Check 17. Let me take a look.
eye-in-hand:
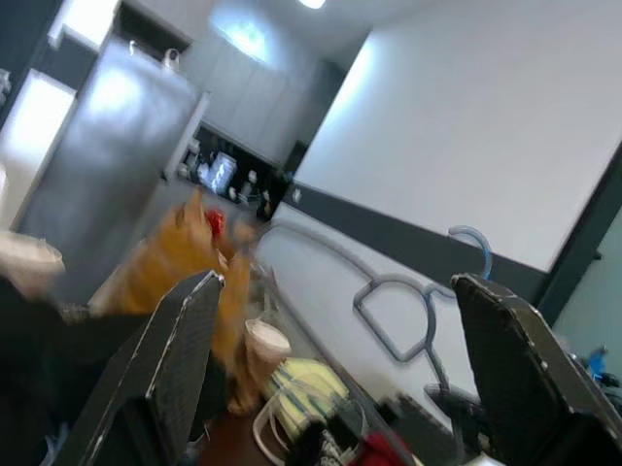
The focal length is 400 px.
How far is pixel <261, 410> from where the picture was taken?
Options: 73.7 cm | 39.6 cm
73.7 cm
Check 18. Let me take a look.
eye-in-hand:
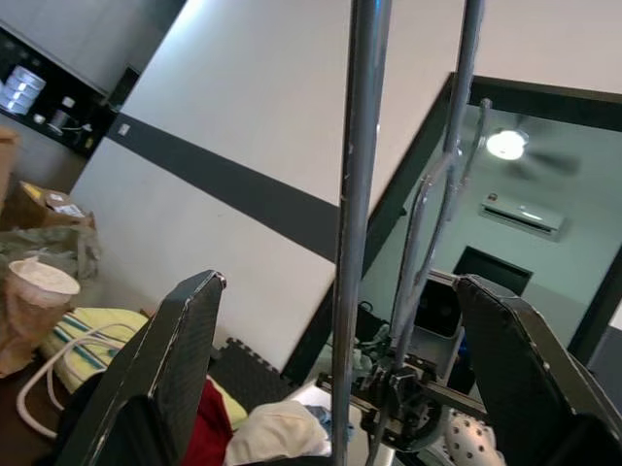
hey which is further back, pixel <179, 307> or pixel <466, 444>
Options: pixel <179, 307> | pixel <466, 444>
pixel <466, 444>
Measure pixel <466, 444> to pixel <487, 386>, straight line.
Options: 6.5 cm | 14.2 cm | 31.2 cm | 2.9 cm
31.2 cm
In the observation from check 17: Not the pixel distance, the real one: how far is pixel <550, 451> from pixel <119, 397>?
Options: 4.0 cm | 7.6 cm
7.6 cm
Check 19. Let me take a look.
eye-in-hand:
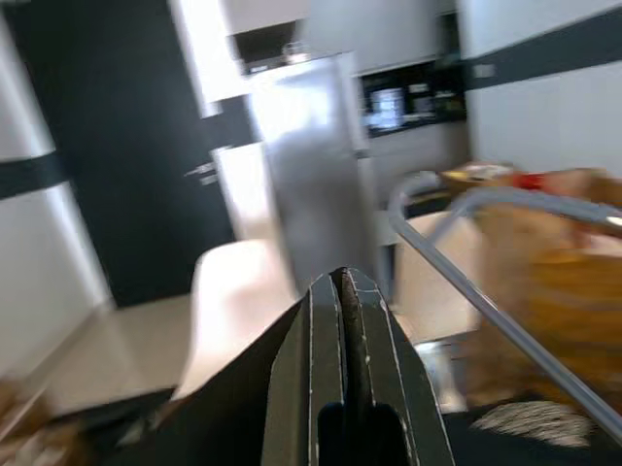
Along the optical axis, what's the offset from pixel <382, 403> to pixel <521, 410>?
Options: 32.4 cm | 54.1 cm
32.4 cm
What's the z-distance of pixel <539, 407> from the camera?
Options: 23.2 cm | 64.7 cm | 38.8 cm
38.8 cm
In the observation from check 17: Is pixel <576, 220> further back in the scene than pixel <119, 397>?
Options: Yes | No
Yes
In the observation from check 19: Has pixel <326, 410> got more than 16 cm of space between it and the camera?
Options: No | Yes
No
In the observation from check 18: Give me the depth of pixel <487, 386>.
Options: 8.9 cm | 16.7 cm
8.9 cm
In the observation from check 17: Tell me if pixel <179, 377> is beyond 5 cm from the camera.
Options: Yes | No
Yes
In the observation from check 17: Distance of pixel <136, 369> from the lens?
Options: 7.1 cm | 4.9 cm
7.1 cm
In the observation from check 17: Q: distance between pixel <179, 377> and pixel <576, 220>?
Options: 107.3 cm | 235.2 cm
107.3 cm
